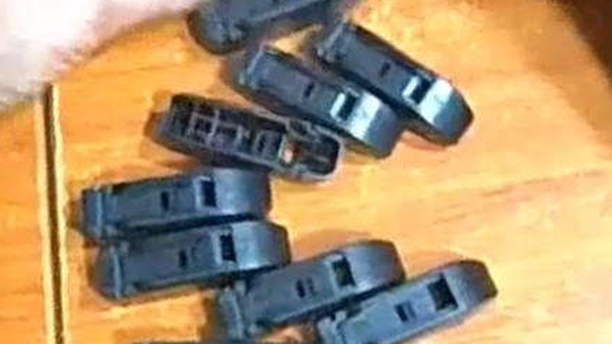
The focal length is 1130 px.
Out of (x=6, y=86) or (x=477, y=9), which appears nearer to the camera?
(x=6, y=86)

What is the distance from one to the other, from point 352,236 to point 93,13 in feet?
0.339

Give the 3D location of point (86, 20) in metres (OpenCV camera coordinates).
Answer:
(-0.064, -0.044, 0.334)

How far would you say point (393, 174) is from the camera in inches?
14.12

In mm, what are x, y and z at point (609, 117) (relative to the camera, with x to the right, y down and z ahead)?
(98, -18, 358)

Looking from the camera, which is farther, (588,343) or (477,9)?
(477,9)

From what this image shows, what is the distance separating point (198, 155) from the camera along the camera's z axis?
35.4 cm

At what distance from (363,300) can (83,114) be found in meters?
0.112

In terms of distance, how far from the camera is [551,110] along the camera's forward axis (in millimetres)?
361

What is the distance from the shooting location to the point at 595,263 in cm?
34.7

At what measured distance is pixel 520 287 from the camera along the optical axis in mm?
346

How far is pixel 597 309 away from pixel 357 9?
0.125m

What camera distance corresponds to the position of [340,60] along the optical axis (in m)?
0.356

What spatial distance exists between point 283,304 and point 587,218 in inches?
3.90

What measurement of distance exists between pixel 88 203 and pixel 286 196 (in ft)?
0.196

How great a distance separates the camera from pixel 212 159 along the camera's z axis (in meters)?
0.356

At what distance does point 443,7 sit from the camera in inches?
14.77

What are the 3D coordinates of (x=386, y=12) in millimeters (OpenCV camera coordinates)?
(27, -53, 374)

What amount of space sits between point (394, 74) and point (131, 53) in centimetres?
8.8

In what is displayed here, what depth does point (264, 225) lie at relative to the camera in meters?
0.349
